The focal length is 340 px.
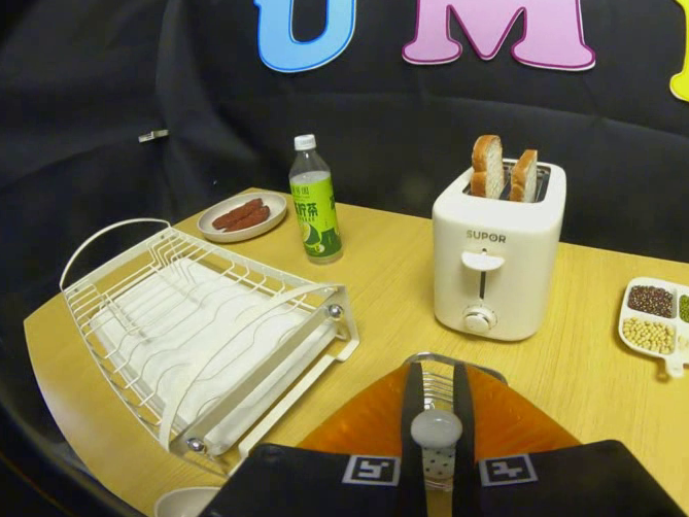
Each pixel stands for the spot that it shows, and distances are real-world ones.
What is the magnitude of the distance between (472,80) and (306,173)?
0.34m

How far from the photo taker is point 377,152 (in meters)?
0.65

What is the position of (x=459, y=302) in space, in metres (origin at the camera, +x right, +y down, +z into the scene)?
(0.111, 0.051, 0.315)

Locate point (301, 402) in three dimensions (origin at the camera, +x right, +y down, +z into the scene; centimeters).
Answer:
(-5.2, 16.0, 30.6)

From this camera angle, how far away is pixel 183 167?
3.252 feet

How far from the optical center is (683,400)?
168 millimetres

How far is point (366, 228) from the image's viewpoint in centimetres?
61.9

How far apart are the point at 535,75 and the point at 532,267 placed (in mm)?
410

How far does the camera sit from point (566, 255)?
42.9 centimetres

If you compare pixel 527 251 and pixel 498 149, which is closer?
pixel 527 251

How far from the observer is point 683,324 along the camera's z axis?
0.23 meters

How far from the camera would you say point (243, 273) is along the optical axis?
1.650 ft

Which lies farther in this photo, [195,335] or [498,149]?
[195,335]

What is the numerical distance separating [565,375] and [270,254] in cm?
47.2

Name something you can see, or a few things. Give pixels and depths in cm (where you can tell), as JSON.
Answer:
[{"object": "spoon", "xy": [435, 429]}, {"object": "green bottle", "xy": [315, 202], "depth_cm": 45.5}, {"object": "white wire dish rack", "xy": [209, 343]}, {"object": "white toaster", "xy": [496, 260], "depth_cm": 25.8}, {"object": "wooden table", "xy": [682, 435], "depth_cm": 13.8}, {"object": "white round plate", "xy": [183, 507]}]

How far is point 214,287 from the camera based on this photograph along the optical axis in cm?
48.0

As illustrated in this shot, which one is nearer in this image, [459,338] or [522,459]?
[522,459]

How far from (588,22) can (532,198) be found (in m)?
0.40
